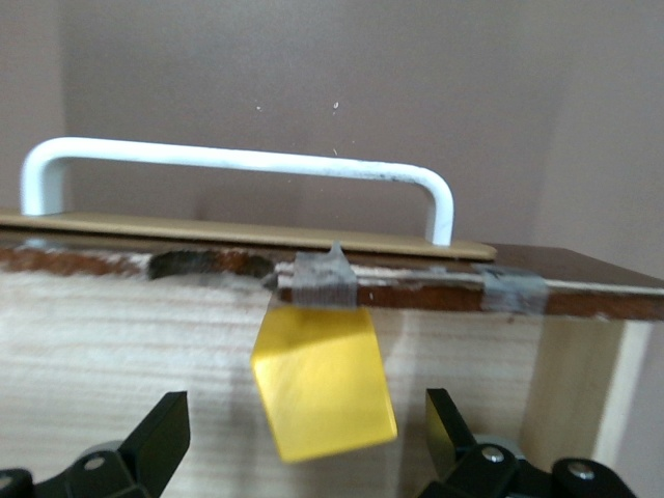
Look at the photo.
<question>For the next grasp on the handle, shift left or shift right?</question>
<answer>left</answer>
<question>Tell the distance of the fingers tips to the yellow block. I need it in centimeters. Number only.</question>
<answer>3</answer>
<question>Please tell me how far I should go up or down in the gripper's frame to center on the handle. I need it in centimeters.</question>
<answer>up: 9</answer>
